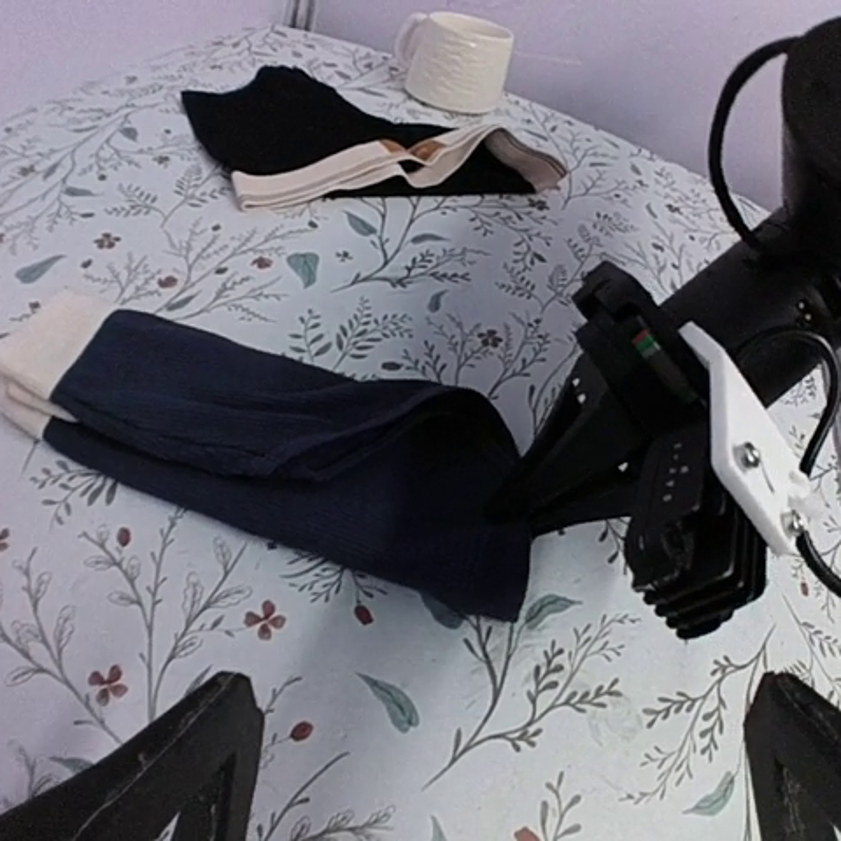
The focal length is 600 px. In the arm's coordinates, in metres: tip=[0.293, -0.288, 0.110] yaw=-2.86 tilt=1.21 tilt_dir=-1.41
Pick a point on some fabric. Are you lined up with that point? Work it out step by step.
Fabric: pixel (374, 477)
Going straight down, the gripper lands at: (413, 782)
Offset right in the picture ≈ -0.026 m
Offset up in the picture ≈ 0.116 m
Picture right, in the arm's axes = (cos(yaw), sin(yaw)) = (cos(-2.86), sin(-2.86)) = (-0.961, -0.278)
Picture up, in the arm's axes = (-sin(yaw), cos(yaw)) = (0.278, -0.961)
Move = offset right × picture right + offset up × picture up = -0.026 × (-0.961, -0.278) + 0.116 × (0.278, -0.961) = (0.057, -0.104) m
New position = tip + move = (0.293, -0.288) + (0.057, -0.104) = (0.350, -0.392) m
Length of the move = √(0.057² + (-0.104)²) = 0.119 m
Lined up (within 0.02 m)? 0.119 ≥ 0.02, so no
